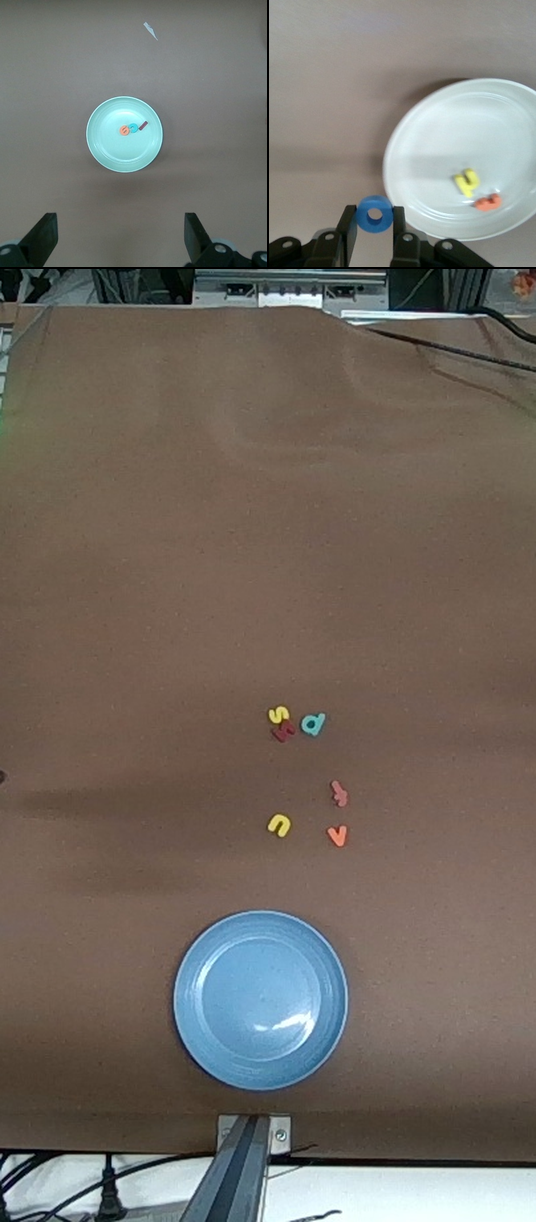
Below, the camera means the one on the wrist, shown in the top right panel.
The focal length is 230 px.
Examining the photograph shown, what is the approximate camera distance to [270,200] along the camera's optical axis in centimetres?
28.3

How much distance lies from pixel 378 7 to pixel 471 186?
22.0cm

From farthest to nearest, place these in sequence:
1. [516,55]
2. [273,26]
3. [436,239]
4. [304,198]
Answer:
[436,239] > [304,198] > [516,55] > [273,26]

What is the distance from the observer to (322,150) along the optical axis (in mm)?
264

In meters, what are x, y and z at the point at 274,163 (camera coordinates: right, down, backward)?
(-0.152, 0.036, -0.266)

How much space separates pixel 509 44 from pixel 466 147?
0.12 meters

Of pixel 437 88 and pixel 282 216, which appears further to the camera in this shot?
pixel 282 216

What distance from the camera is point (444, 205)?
29.2 centimetres

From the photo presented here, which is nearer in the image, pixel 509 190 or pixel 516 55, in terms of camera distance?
pixel 516 55

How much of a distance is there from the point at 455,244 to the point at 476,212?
206mm

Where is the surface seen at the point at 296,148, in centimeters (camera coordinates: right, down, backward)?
(-12.2, 1.7, -26.1)

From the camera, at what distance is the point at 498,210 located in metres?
0.29

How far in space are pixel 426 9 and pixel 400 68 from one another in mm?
60

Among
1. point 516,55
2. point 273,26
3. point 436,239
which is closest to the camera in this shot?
point 273,26

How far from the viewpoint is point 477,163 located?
0.906 ft

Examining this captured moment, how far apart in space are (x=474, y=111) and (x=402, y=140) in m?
0.08

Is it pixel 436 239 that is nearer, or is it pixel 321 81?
pixel 321 81

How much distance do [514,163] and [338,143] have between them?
208 millimetres

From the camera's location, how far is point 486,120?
0.26 m

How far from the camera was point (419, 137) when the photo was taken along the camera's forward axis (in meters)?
0.26

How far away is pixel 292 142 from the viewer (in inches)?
10.16

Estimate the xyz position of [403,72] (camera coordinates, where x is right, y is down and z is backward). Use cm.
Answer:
(0.0, -6.4, -24.0)

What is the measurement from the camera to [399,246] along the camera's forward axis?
0.359ft
